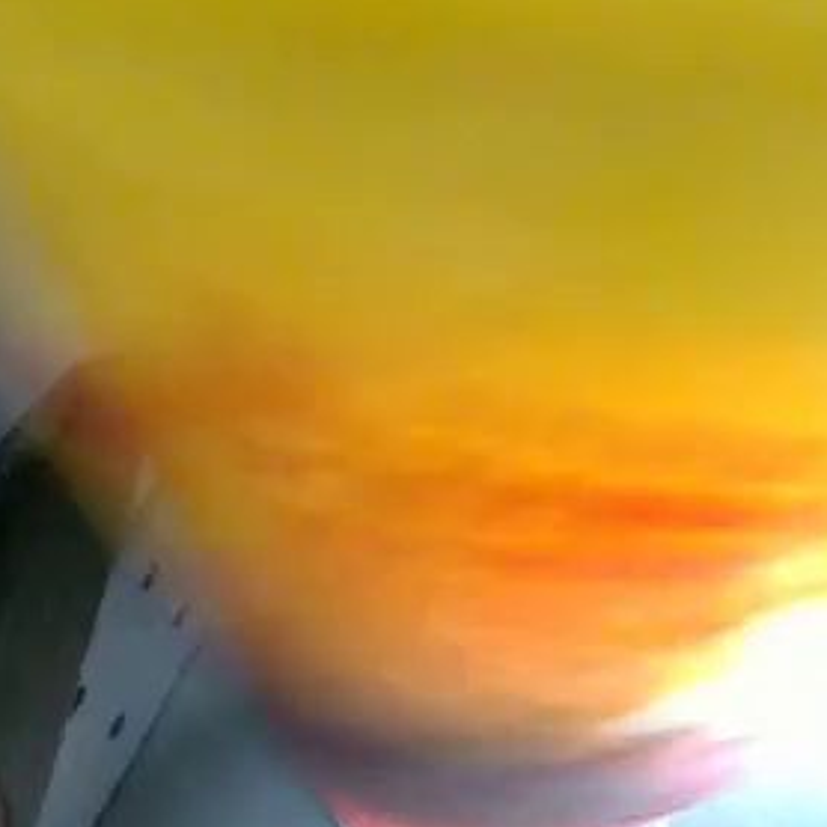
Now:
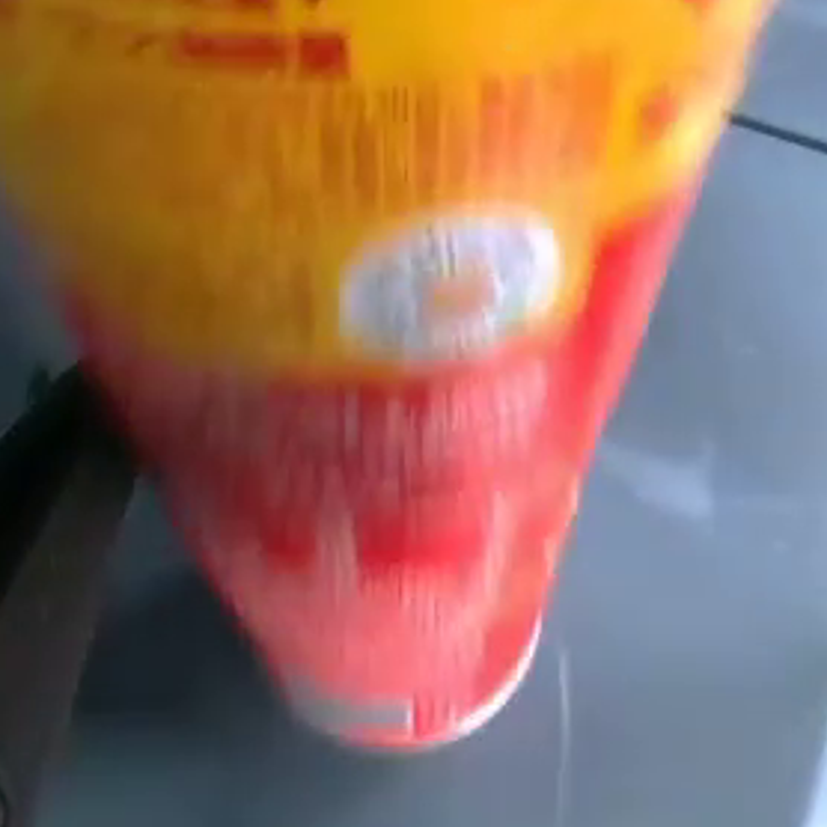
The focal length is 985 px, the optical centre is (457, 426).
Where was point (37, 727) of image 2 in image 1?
on the gripper
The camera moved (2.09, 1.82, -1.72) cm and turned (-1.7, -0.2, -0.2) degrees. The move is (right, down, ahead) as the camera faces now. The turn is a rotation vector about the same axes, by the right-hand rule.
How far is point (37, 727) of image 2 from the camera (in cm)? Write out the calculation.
Same point in image 1: it moves with the camera, so can't triangulate
Estimated depth ~ 9.0 cm
